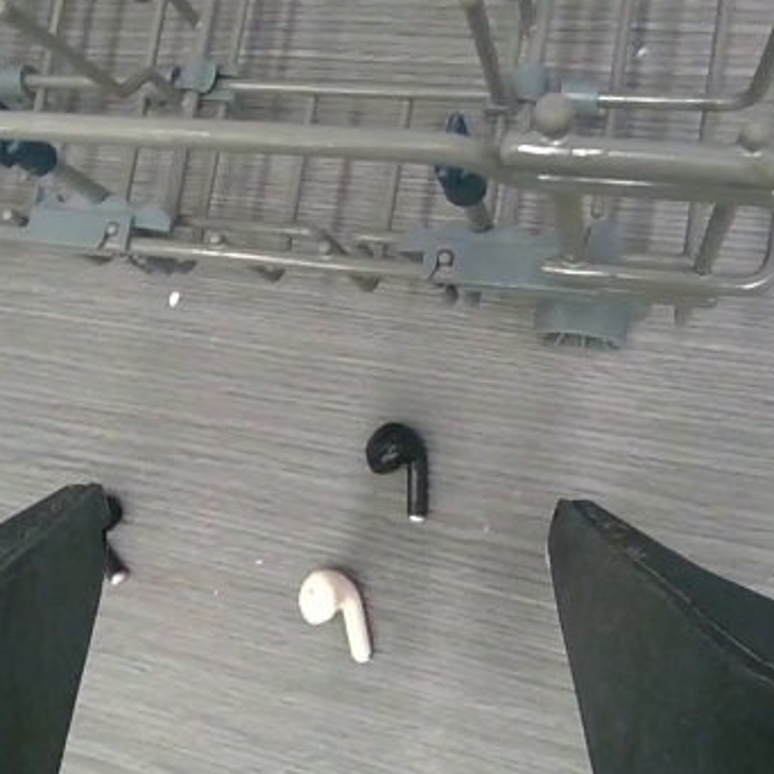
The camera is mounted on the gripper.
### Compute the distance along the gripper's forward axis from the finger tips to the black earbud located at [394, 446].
In the gripper's forward direction, the gap from the tips to the black earbud located at [394, 446] measures 8.9 cm.

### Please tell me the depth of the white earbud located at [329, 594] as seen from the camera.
The distance between the lens and the white earbud located at [329, 594] is 27.7 cm.

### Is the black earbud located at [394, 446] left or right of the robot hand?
To grasp the black earbud located at [394, 446], the jaws have to slide right.

